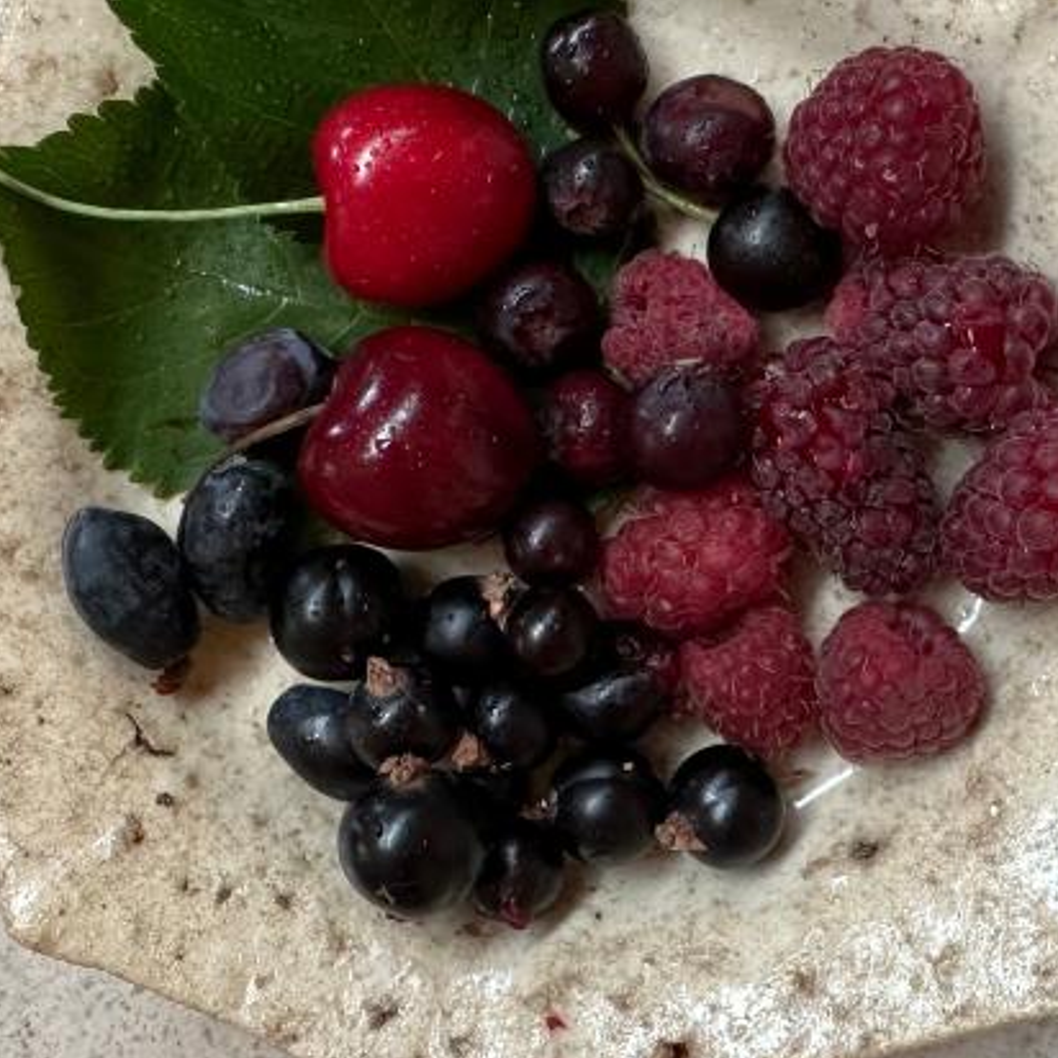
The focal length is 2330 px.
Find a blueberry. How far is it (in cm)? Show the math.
Pixel: (129, 586)
Edges: (80, 512), (175, 663)
Size in pixels = √((175 − 80)² + (663 − 512)²) = 178 px
Real size ≈ 1.8 cm
Depth = focal length × real size / size in pixels = 2330 × 1.8 / 178 = 23.6 cm
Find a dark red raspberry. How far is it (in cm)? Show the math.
Pixel: (843, 468)
Edges: (784, 350), (905, 594)
Size in pixels = √((905 − 784)² + (594 − 350)²) = 272 px
Real size ≈ 2.7 cm
Depth = focal length × real size / size in pixels = 2330 × 2.7 / 272 = 23.1 cm
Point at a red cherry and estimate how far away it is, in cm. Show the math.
Pixel: (419, 442)
Edges: (306, 494), (522, 396)
Size in pixels = √((522 − 306)² + (494 − 396)²) = 237 px
Real size ≈ 2.4 cm
Depth = focal length × real size / size in pixels = 2330 × 2.4 / 237 = 23.6 cm
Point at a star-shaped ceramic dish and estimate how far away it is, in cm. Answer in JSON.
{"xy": [866, 858], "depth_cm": 23.8}
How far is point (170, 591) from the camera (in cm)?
23.6
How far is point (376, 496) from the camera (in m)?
0.230
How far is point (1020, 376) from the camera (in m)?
0.225
